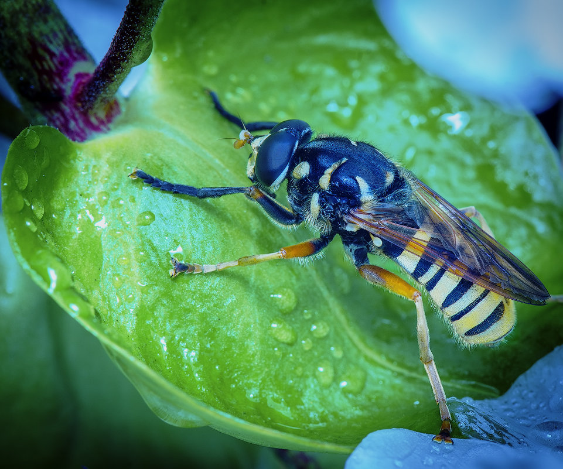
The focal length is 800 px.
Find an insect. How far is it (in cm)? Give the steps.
Position in the image: (378, 229)
Opposite edges: (211, 95), (542, 303)
Size in the image = √((542 - 211)² + (303 - 95)²) = 391 px
Real size ≈ 1.9 cm
Distance = focal length × real size / size in the image = 800 × 1.9 / 391 = 3.9 cm
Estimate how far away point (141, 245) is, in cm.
3.1
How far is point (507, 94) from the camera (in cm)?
4.3
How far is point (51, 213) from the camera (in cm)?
3.0
